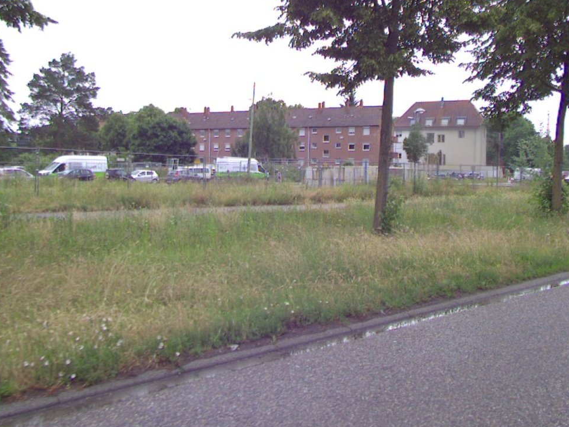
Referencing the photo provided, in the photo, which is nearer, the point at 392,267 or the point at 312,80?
the point at 392,267

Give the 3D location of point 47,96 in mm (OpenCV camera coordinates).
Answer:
(-32087, -15223, 76221)

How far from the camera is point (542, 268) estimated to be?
30.9 ft

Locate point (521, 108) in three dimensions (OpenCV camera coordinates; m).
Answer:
(8.42, -3.63, 21.42)

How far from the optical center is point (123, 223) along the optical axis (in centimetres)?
1256

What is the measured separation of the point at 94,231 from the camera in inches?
451

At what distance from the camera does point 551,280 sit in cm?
915

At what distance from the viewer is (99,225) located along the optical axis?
1206cm

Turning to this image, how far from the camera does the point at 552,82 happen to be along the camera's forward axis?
2057cm

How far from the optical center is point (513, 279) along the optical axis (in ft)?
28.6

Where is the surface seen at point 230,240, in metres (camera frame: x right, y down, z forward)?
(-1.00, 0.47, 10.62)

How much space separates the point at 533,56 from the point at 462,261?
14.6 m

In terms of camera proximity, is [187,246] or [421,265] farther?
[187,246]

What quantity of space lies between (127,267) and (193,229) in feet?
16.0

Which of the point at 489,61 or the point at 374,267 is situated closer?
the point at 374,267

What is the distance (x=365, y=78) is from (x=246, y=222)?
471 centimetres

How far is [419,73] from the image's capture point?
49.1 ft

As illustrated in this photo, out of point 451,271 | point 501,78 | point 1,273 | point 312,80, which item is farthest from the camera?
point 501,78

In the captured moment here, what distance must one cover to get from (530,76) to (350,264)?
1552cm

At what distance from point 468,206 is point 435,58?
7.26m

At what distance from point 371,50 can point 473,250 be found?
4943 millimetres

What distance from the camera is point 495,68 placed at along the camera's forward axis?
2178 centimetres

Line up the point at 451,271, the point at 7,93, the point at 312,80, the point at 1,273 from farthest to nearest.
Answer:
the point at 7,93, the point at 312,80, the point at 451,271, the point at 1,273
